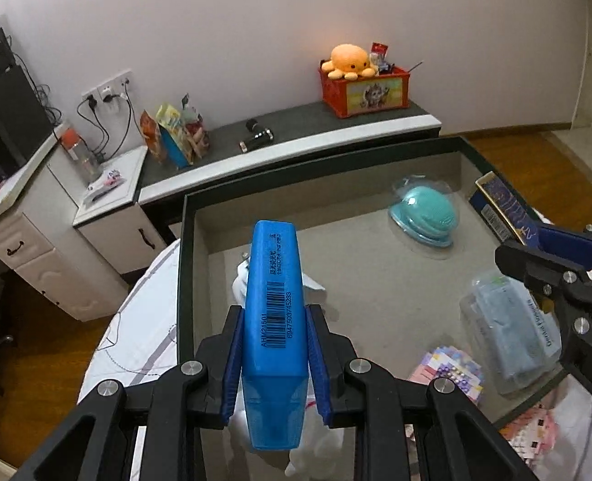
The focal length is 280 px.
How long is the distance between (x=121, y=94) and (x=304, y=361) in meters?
1.20

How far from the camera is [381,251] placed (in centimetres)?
23.2

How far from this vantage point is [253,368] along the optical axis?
0.308ft

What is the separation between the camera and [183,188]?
0.87m

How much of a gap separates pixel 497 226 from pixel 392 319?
0.343 feet

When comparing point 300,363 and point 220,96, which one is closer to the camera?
point 300,363

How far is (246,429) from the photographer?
0.401ft

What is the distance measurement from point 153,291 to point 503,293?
0.962ft

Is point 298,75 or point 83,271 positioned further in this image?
point 298,75

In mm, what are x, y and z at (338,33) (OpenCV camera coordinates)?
(195, -854, 924)

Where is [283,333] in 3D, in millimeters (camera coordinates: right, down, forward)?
(-5, 36, 104)

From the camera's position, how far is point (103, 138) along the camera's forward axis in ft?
3.14

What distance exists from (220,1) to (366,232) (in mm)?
1039

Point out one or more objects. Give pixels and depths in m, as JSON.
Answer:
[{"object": "tray", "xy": [188, 261], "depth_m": 0.195}]

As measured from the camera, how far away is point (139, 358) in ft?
0.64

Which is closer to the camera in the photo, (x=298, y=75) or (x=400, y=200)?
(x=400, y=200)

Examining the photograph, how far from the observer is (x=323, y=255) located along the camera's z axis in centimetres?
23.8

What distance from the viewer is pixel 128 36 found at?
2.302 feet
